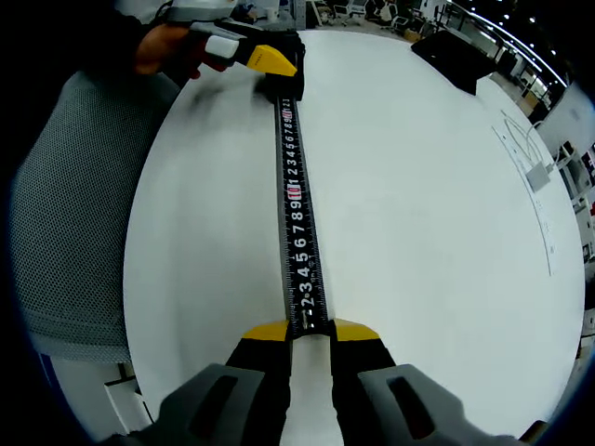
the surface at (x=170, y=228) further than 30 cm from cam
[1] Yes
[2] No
[2]
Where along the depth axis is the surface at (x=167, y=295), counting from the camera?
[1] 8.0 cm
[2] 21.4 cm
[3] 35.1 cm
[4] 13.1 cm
[4]
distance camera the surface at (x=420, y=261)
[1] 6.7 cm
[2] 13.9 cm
[2]
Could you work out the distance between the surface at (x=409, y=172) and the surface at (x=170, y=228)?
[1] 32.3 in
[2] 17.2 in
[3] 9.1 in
[3]
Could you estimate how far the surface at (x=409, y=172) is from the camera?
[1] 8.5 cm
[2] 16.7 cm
[2]
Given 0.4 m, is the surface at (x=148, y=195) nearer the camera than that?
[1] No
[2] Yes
[2]
